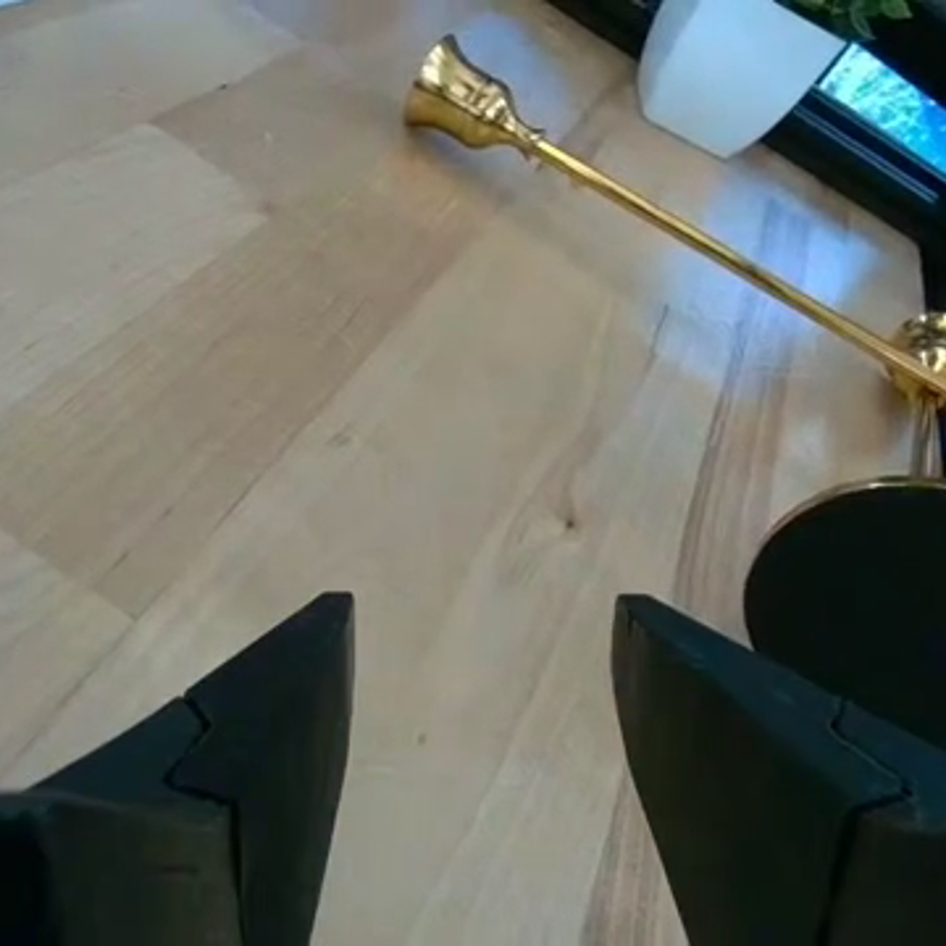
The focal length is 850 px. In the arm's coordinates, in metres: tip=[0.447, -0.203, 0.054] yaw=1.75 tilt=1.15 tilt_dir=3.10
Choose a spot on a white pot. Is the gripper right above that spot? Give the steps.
White pot: pixel (737, 56)
Going straight down, the gripper lands at: (324, 789)
Error right in the image ≈ 0.148 m
Error up in the image ≈ 0.333 m
Image right, in the arm's axes = (cos(yaw), sin(yaw)) = (cos(1.75), sin(1.75)) = (-0.178, 0.984)
Image up, in the arm's axes = (-sin(yaw), cos(yaw)) = (-0.984, -0.178)
Move = error right × image right + error up × image up = 0.148 × (-0.178, 0.984) + 0.333 × (-0.984, -0.178) = (-0.354, 0.086) m
New position = tip + move = (0.447, -0.203) + (-0.354, 0.086) = (0.093, -0.117) m
Length of the move = √((-0.354)² + 0.086²) = 0.364 m
Lined up (within 0.02 m)? 0.364 ≥ 0.02, so no
